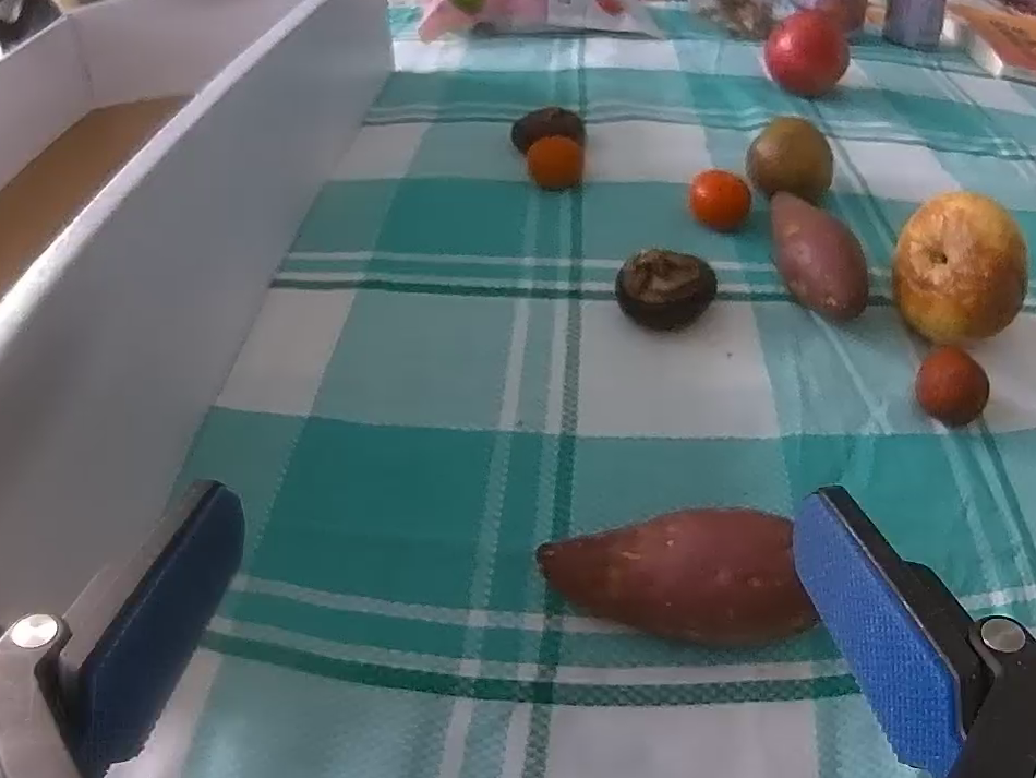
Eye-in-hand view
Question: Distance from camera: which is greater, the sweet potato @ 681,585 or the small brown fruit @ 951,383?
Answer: small brown fruit

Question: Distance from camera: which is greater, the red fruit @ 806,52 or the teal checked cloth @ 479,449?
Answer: red fruit

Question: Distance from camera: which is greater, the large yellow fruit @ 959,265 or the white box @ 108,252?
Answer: large yellow fruit

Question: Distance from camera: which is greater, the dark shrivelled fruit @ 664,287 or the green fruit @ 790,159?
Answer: green fruit

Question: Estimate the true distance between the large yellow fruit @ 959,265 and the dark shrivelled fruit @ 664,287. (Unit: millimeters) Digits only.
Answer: 125

